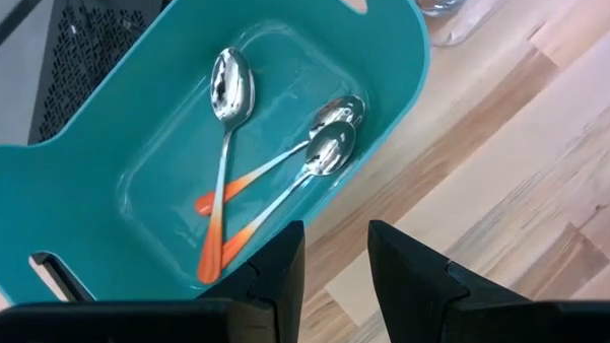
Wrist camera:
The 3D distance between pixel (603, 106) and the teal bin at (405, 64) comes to 19.1 centimetres.
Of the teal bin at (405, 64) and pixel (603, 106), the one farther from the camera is pixel (603, 106).
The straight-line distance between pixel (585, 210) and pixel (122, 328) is 32.6 centimetres.
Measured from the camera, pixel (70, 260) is 23.8 centimetres away.
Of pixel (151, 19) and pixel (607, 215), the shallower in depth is pixel (607, 215).
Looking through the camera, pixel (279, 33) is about 30.1 centimetres away.
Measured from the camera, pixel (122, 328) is 3.5 centimetres away.
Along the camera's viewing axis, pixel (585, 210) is 25.5 centimetres out.
